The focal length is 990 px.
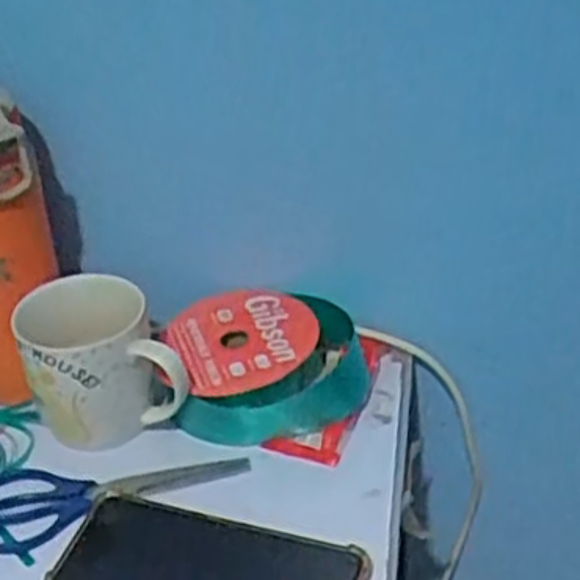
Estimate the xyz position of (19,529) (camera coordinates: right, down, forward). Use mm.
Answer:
(-163, 144, 581)

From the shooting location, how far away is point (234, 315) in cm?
68.0

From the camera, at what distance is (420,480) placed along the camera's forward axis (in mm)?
790

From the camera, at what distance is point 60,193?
2.239 feet

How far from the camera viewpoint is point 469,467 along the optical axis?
2.545ft

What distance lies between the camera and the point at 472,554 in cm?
83.2

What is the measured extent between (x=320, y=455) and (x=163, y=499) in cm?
10.5

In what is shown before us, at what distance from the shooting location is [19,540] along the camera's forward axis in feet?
1.887

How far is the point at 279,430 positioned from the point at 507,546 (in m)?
0.291

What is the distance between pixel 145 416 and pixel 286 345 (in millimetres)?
102

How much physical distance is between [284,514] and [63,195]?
27.3 cm

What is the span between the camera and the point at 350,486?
0.600m

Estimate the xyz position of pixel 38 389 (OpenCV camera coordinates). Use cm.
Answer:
(-16.0, 6.3, 61.7)

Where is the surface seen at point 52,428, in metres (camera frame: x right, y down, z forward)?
(-0.157, 0.092, 0.643)

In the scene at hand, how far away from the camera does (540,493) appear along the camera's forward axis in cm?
78.3

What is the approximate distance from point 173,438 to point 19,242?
16.1 cm

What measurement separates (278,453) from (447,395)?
160 mm

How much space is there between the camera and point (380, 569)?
0.542 meters
